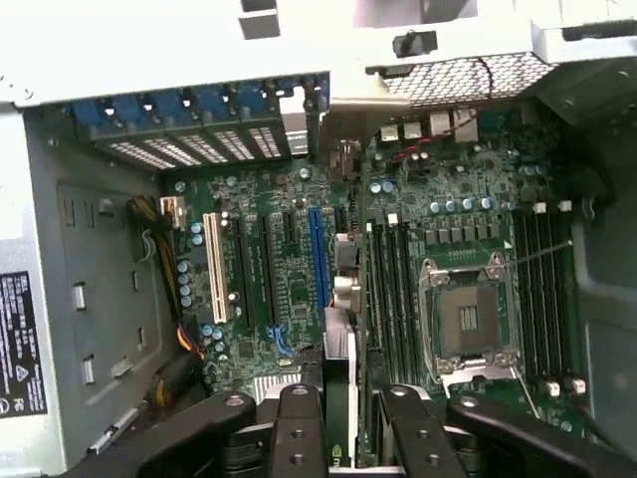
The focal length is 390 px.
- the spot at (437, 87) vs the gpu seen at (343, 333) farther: The spot at (437, 87).
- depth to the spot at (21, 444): 7 in.
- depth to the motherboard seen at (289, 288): 13 in.
